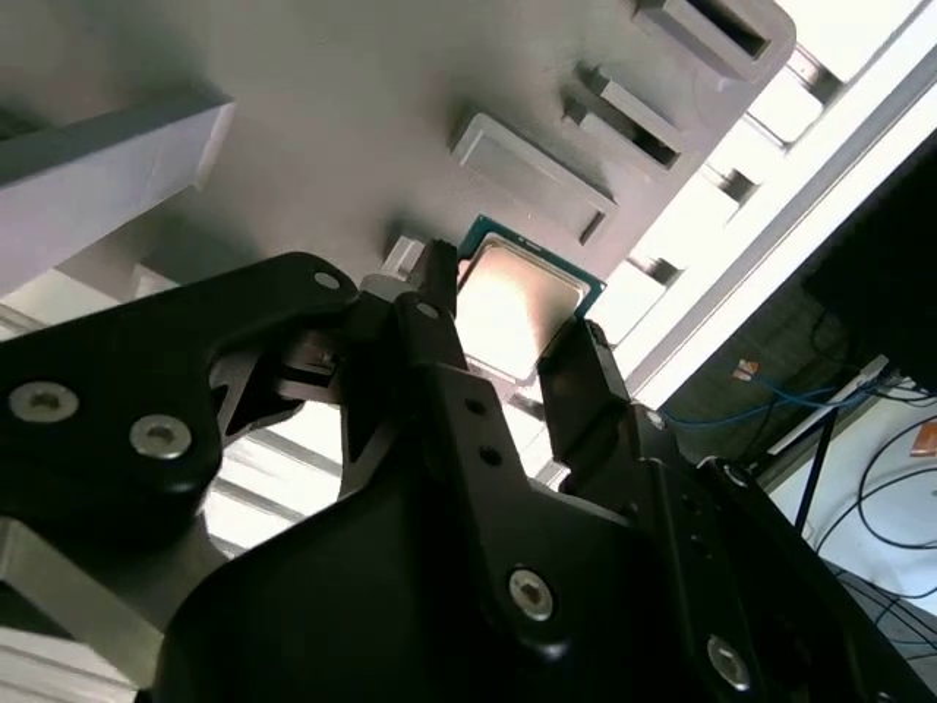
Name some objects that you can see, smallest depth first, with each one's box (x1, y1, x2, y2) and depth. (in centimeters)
gray slotted plastic block: [0, 92, 234, 296], 11.8 cm
gray slotted plastic block: [433, 0, 796, 280], 16.5 cm
black cable: [794, 409, 837, 535], 109.5 cm

